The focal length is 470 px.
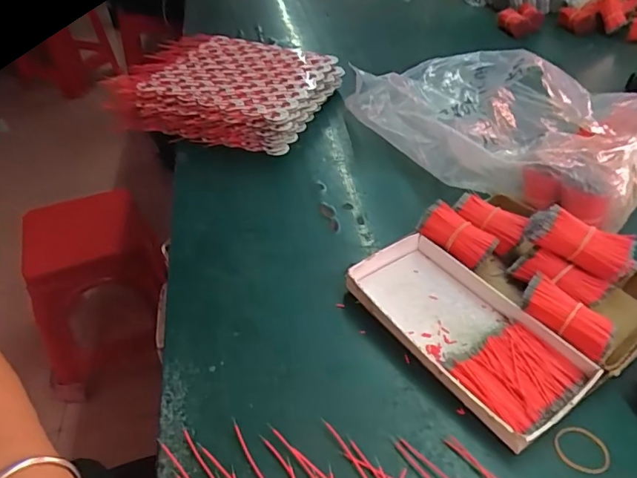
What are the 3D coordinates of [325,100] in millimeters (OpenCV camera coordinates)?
(10, -191, 651)

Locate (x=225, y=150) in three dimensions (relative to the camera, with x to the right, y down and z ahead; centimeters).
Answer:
(-11.5, -10.9, 58.1)

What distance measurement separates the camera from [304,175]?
21.69 inches

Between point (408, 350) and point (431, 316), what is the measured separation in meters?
0.05

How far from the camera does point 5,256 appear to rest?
166.4cm

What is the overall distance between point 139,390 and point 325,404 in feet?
3.13

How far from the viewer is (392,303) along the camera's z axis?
1.345 feet

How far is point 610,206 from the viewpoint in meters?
0.43

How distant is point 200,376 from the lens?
356 millimetres

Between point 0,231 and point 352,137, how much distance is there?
1.60 metres

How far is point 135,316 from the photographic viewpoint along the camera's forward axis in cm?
112.2

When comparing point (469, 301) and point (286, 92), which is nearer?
point (469, 301)

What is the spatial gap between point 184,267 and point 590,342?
1.103 feet

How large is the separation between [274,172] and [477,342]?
0.31m

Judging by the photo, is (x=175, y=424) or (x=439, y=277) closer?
(x=175, y=424)

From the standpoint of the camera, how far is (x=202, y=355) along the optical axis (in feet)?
1.21

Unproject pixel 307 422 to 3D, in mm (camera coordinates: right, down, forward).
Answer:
(-8, 128, 329)

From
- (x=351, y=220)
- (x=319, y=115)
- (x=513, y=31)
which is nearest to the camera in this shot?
(x=351, y=220)

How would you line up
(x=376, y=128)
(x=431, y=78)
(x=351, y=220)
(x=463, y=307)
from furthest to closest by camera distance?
(x=431, y=78), (x=376, y=128), (x=351, y=220), (x=463, y=307)

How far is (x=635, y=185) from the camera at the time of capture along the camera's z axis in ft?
1.55

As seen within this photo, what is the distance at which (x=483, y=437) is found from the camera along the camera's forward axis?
1.070ft

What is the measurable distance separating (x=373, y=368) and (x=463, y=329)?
8.4cm

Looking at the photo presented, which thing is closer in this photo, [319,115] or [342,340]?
[342,340]
